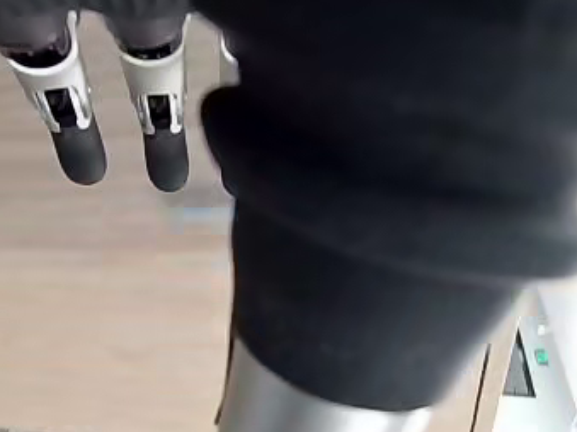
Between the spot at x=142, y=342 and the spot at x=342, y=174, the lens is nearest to the spot at x=342, y=174.
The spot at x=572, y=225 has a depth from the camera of 2.6 inches.
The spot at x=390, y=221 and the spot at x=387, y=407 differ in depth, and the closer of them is the spot at x=390, y=221.
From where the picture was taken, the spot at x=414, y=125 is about 3.2 inches away.
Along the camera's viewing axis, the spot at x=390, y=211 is 3.3 inches out.
